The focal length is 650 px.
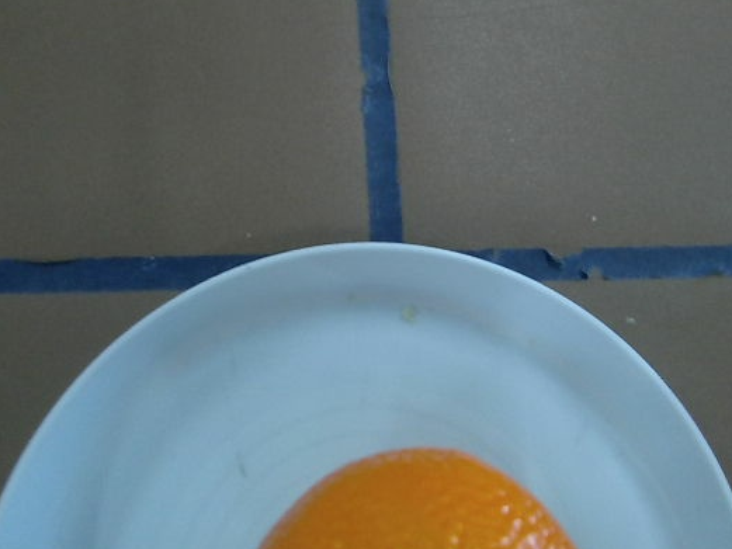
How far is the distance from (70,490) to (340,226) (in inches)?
3.86

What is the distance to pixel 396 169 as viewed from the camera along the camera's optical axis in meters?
0.193

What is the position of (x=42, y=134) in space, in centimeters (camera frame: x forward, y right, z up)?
(18.8, -9.5, 4.1)

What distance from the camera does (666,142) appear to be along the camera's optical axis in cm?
19.9

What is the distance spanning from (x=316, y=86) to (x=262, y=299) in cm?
7.0

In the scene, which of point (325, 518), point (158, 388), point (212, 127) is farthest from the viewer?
point (212, 127)

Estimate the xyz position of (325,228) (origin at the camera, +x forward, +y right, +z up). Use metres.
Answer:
(0.188, -0.012, 0.014)

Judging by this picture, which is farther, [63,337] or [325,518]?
[63,337]

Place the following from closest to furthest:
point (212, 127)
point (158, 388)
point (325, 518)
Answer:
point (325, 518), point (158, 388), point (212, 127)

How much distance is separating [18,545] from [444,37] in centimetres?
18.1

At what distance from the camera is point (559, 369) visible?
175mm

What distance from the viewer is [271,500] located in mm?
172

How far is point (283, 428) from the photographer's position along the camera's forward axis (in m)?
0.174

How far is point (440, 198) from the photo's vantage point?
192mm

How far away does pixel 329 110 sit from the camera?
7.66 inches

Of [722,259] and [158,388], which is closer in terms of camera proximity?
[158,388]

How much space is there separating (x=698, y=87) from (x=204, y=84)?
0.504ft

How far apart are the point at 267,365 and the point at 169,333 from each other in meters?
0.027

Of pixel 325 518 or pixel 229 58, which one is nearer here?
pixel 325 518

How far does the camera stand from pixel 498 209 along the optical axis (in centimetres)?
19.3

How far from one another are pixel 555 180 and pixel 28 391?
161 millimetres

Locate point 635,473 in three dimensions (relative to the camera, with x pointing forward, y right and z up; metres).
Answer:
(0.174, 0.071, -0.053)

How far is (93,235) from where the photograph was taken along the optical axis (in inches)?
7.24
